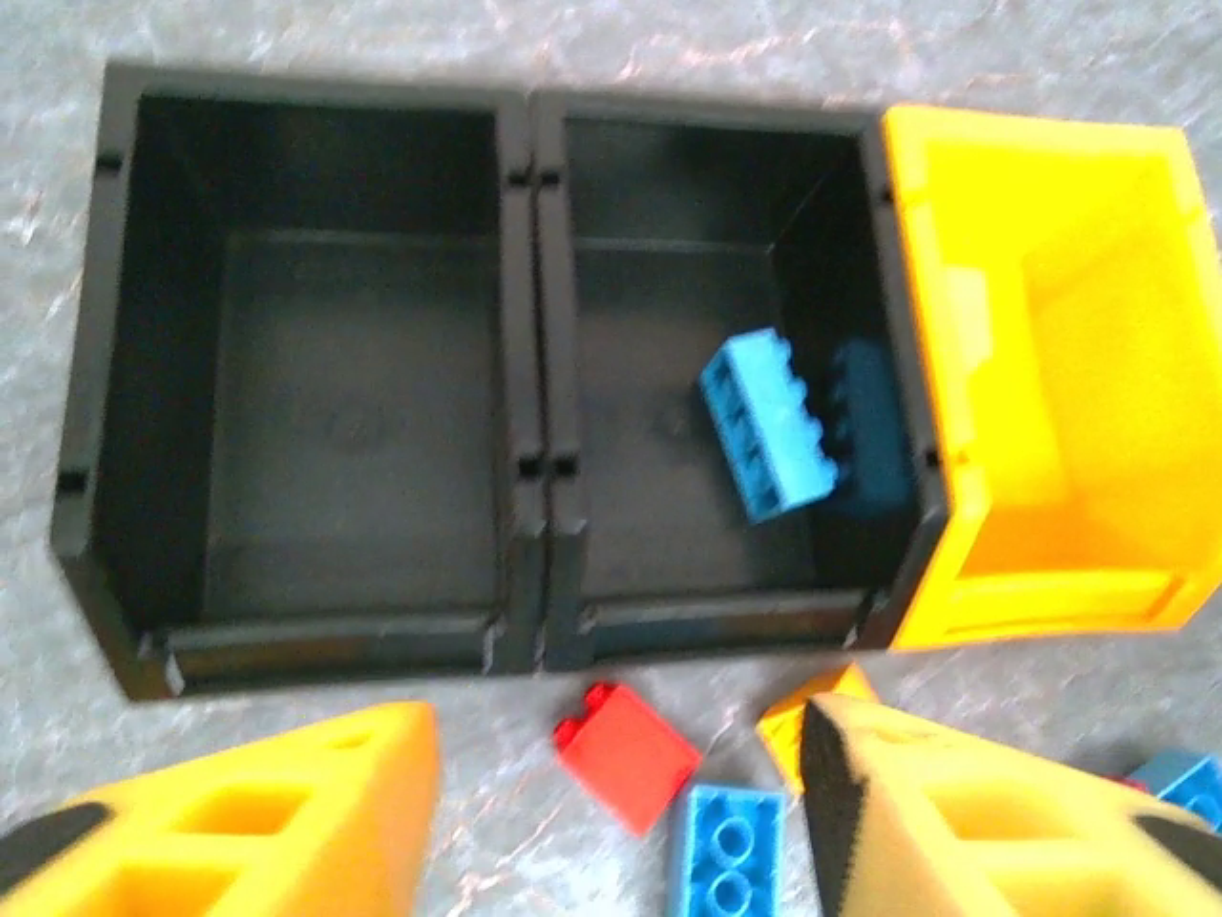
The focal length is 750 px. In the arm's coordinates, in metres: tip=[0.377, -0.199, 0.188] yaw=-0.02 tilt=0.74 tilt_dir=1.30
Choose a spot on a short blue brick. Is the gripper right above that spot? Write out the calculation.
Short blue brick: at (728, 839)
Going straight down, the gripper lands at: (508, 691)
Offset right in the picture ≈ 0.073 m
Offset up in the picture ≈ -0.048 m
Picture right, in the arm's axes = (cos(yaw), sin(yaw)) = (cos(-0.02), sin(-0.02)) = (1.000, -0.020)
Picture up, in the arm's axes = (-sin(yaw), cos(yaw)) = (0.020, 1.000)
Move = offset right × picture right + offset up × picture up = 0.073 × (1.000, -0.020) + (-0.048) × (0.020, 1.000) = (0.072, -0.049) m
Target = tip + move = (0.377, -0.199) + (0.072, -0.049) = (0.449, -0.248) m
Distance to move = √(0.072² + (-0.049)²) = 0.087 m
Lined up (within 0.02 m)? 0.087 ≥ 0.02, so no
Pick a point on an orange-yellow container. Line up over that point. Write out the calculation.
Orange-yellow container: at (1058, 239)
Going straight down, the gripper lands at: (508, 691)
Offset right in the picture ≈ 0.225 m
Offset up in the picture ≈ 0.181 m
Picture right, in the arm's axes = (cos(yaw), sin(yaw)) = (cos(-0.02), sin(-0.02)) = (1.000, -0.020)
Picture up, in the arm's axes = (-sin(yaw), cos(yaw)) = (0.020, 1.000)
Move = offset right × picture right + offset up × picture up = 0.225 × (1.000, -0.020) + 0.181 × (0.020, 1.000) = (0.229, 0.176) m
Target = tip + move = (0.377, -0.199) + (0.229, 0.176) = (0.606, -0.023) m
Distance to move = √(0.229² + 0.176²) = 0.289 m
Lined up already (within 0.02 m)? 0.289 ≥ 0.02, so no
